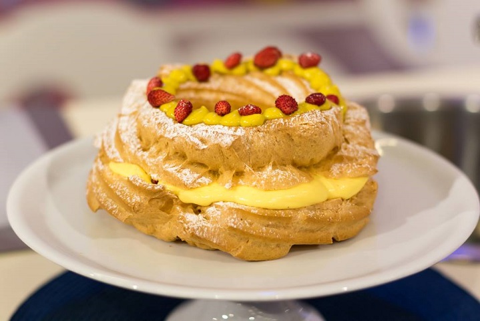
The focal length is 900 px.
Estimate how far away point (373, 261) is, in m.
0.512
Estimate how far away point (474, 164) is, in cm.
85.8
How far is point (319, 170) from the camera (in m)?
0.545
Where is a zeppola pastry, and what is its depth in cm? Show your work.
Position in the image: (239, 157)
Opposite edges: (97, 157), (377, 157)
Apparent size = 377 - 97 = 280 px
Physical size ≈ 16.6 cm
Depth = focal length * physical size / apparent size = 900 * 16.6 / 280 = 53.4 cm
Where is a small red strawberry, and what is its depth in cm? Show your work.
Position in the image: (267, 57)
Opposite edges: (254, 63), (280, 51)
Apparent size = sqrt((280 - 254)^2 + (63 - 51)^2) = 29 px
Physical size ≈ 2.0 cm
Depth = focal length * physical size / apparent size = 900 * 2.0 / 29 = 62.1 cm
